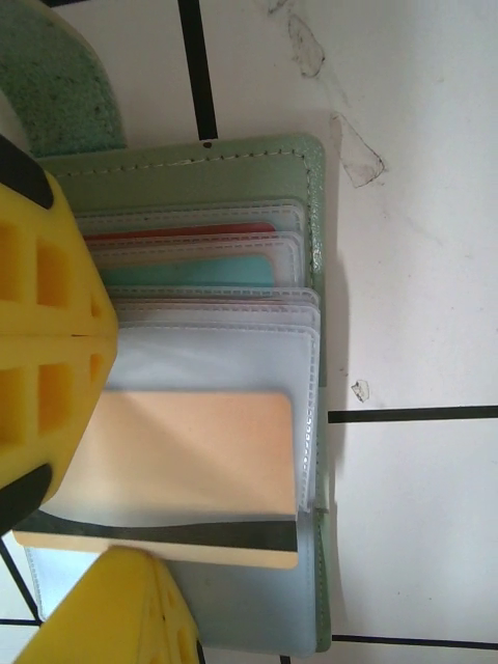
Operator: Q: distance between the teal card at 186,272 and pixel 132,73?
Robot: Around 4.1 cm, point to point.
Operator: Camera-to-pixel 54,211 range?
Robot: The depth is 6.5 cm.
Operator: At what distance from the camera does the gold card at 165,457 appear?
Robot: Approximately 9.9 cm.
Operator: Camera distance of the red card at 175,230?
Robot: The depth is 8.9 cm.
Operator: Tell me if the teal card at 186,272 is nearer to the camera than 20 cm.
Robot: Yes.
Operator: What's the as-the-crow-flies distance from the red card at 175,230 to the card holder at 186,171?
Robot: About 1.2 cm.
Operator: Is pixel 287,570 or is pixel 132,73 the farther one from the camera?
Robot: It's pixel 287,570.
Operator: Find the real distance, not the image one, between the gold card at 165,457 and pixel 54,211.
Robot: ~6.1 cm
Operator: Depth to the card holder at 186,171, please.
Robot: 8.6 cm or so.
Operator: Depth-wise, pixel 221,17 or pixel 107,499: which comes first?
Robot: pixel 221,17
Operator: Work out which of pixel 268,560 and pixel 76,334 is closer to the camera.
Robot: Pixel 76,334 sits closer.
